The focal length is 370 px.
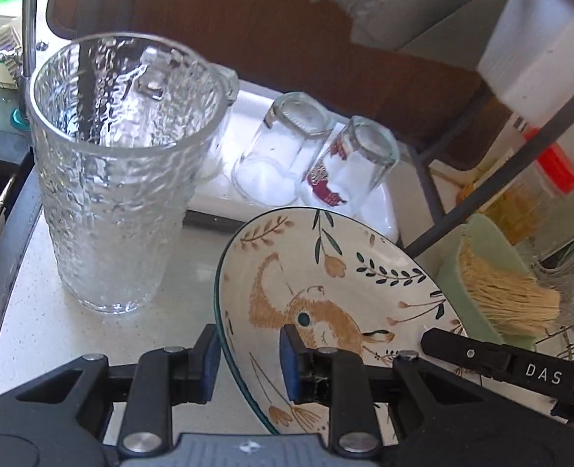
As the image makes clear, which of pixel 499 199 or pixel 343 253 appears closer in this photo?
pixel 343 253

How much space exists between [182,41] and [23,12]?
12.7 centimetres

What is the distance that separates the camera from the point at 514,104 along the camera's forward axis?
0.195 metres

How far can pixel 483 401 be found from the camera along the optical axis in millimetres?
69

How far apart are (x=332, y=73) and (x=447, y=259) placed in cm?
19.3

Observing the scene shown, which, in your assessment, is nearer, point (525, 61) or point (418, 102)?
point (525, 61)

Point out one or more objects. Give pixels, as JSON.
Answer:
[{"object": "tall textured glass", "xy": [120, 175]}]

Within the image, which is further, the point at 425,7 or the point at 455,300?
the point at 455,300

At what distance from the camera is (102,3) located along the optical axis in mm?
126

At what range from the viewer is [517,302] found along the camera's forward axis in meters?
0.307

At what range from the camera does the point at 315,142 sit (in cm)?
27.1

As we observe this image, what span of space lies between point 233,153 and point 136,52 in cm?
16.5

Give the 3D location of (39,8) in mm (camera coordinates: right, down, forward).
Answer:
(-188, -182, 200)

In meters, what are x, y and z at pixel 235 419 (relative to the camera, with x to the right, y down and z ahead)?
(-0.031, 0.119, 0.214)

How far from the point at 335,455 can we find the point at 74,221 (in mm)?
132

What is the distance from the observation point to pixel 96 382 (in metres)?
0.075

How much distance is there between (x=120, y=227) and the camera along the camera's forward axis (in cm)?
14.3

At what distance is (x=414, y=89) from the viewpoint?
282 mm
